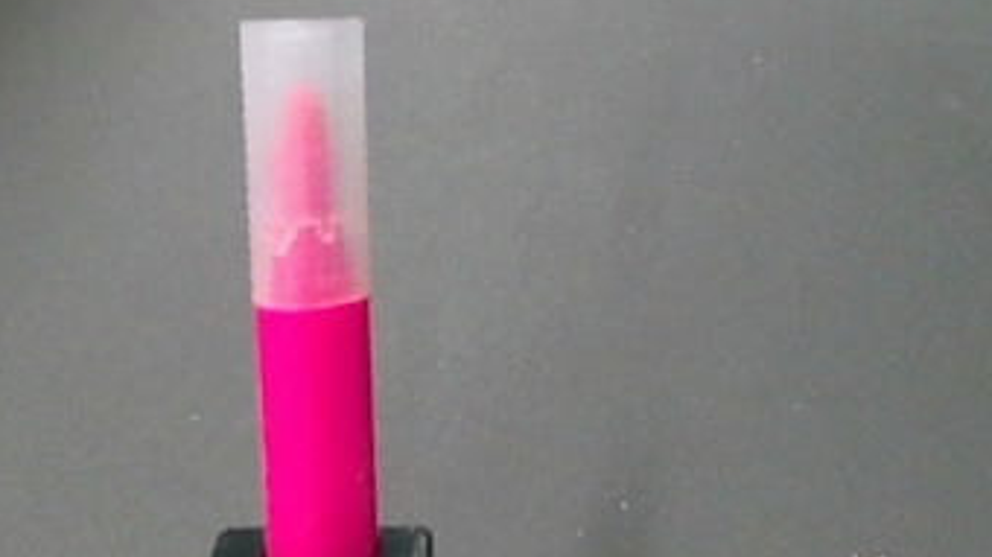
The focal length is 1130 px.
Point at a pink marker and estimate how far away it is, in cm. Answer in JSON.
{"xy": [304, 65], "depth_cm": 14.2}
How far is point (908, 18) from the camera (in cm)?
45.5
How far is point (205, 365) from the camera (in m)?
0.35
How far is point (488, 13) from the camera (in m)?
0.48
